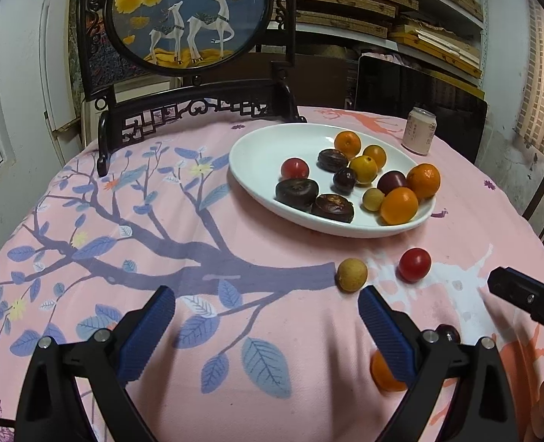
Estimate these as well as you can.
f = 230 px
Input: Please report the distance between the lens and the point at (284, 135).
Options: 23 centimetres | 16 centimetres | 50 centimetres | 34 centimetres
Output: 34 centimetres
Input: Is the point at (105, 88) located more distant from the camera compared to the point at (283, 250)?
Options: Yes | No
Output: Yes
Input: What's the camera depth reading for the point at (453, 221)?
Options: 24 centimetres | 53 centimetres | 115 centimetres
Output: 24 centimetres
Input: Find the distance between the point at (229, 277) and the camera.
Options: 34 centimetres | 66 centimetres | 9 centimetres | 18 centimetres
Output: 18 centimetres
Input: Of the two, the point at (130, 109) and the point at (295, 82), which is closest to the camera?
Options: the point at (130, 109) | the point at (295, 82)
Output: the point at (130, 109)
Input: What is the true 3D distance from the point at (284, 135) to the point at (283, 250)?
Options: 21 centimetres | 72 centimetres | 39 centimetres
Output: 21 centimetres
